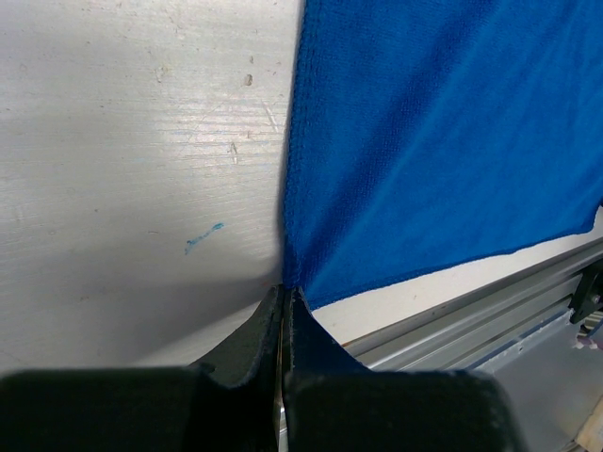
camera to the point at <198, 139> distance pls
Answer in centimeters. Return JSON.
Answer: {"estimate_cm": 11.1}
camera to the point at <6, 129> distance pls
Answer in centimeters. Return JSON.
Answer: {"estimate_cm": 8.6}
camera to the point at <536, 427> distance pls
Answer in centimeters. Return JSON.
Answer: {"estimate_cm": 55.3}
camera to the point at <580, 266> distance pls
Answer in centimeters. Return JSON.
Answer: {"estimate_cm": 34.8}
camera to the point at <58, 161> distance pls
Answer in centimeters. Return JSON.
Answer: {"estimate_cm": 9.5}
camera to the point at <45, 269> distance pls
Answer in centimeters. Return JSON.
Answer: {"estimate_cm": 10.4}
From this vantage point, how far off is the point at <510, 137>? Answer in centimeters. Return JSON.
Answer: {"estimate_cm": 19.4}
